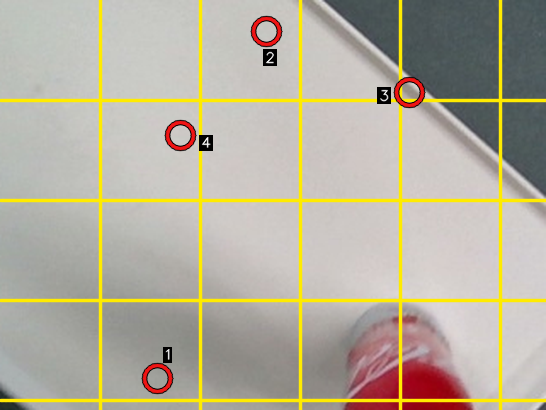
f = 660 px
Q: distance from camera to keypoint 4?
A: 0.340 meters.
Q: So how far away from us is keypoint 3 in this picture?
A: 0.325 meters.
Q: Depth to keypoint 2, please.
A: 0.332 meters.
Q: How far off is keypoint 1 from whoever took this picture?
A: 0.348 meters.
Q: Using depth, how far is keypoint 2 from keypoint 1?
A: 0.187 meters.
